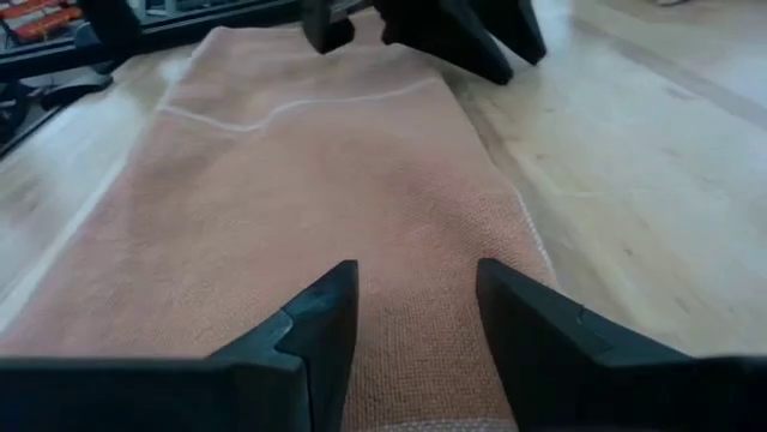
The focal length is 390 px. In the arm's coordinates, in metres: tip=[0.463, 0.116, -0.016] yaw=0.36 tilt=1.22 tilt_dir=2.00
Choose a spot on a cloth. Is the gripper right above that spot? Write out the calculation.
Cloth: pixel (309, 163)
Where the gripper would land: (426, 304)
Error right in the image: about -0.049 m
Error up in the image: about 0.084 m
Image right, in the arm's axes = (cos(yaw), sin(yaw)) = (cos(0.36), sin(0.36)) = (0.936, 0.352)
Image up, in the arm's axes = (-sin(yaw), cos(yaw)) = (-0.352, 0.936)
Move = error right * image right + error up * image up = -0.049 * (0.936, 0.352) + 0.084 * (-0.352, 0.936) = (-0.075, 0.061) m
Goal = tip + move = (0.463, 0.116) + (-0.075, 0.061) = (0.388, 0.177) m
Distance to move = sqrt((-0.075)^2 + 0.061^2) = 0.097 m
Lined up (within 0.02 m)? 0.097 >= 0.02, so no
